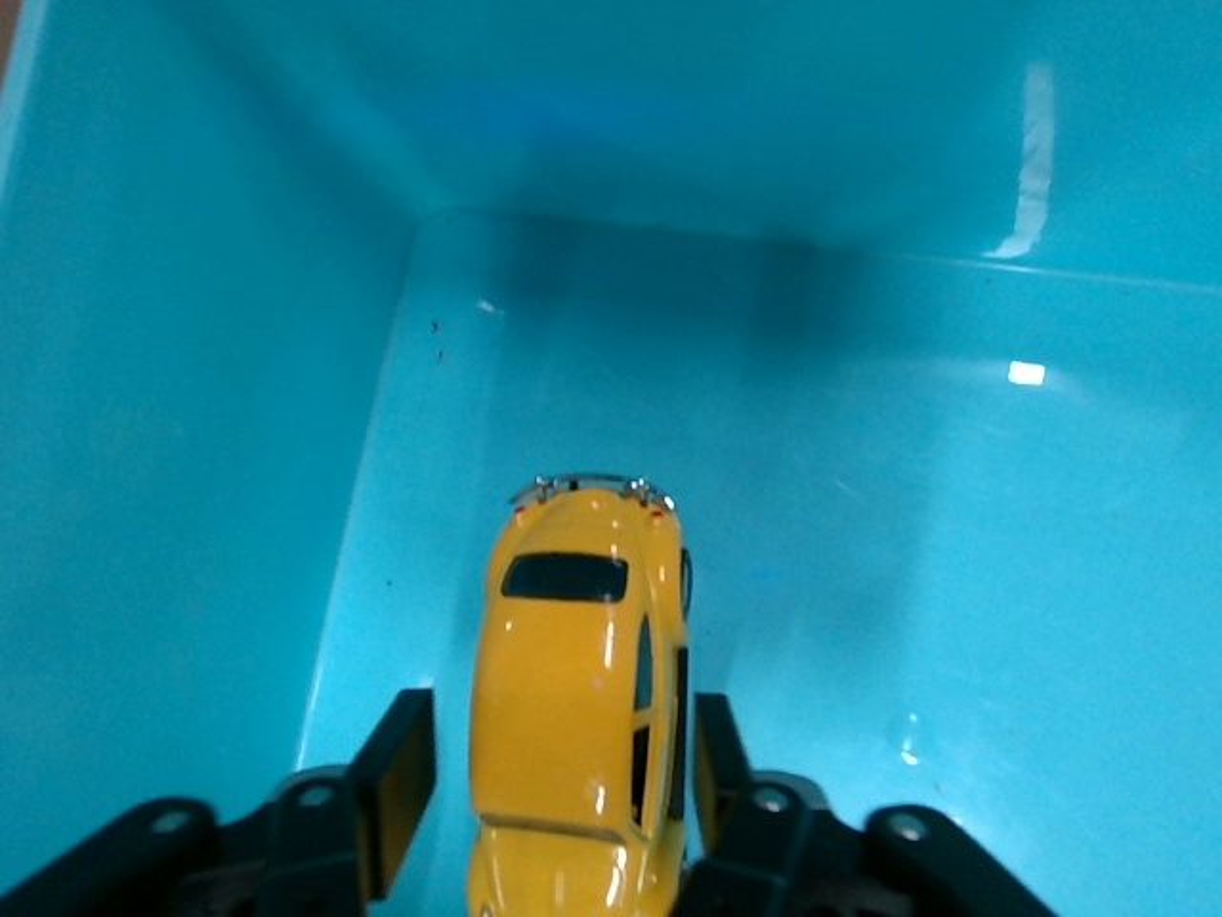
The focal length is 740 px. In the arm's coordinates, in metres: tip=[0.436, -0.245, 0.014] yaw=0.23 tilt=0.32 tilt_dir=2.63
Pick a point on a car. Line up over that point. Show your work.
Car: at (571, 688)
Going straight down, the gripper lands at: (566, 730)
Gap right in the image ~ 0.009 m
Gap up in the image ~ 0.014 m
Image right, in the arm's axes = (cos(yaw), sin(yaw)) = (cos(0.23), sin(0.23)) = (0.974, 0.228)
Image up, in the arm's axes = (-sin(yaw), cos(yaw)) = (-0.228, 0.974)
Move = gap right * image right + gap up * image up = 0.009 * (0.974, 0.228) + 0.014 * (-0.228, 0.974) = (0.006, 0.016) m
Target = tip + move = (0.436, -0.245) + (0.006, 0.016) = (0.442, -0.229) m
Length of the move = sqrt(0.006**2 + 0.016**2) = 0.017 m
Lined up already (within 0.02 m)? 0.017 < 0.02, so yes
